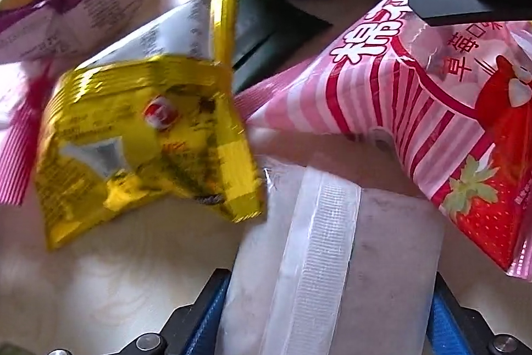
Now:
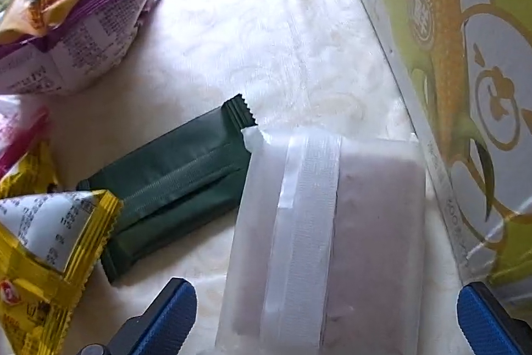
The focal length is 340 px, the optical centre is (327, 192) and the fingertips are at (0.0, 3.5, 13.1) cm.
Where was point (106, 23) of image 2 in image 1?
out of view
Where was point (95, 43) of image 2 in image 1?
[118, 2]
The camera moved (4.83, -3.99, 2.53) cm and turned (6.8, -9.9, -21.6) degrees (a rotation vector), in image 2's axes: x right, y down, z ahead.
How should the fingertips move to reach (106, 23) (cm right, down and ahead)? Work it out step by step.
Same point in image 1: out of view, so can't triangulate
Depth by eye ≈ 13.9 cm
Right of the camera ≈ -12.0 cm
Down from the camera ≈ -9.2 cm
From the fingertips = (right, down, depth) − fingertips = (-12.0, -9.2, 13.9) − (0.0, 3.5, 13.1) = (-12.0, -12.7, 0.8) cm
Between the fingers? no
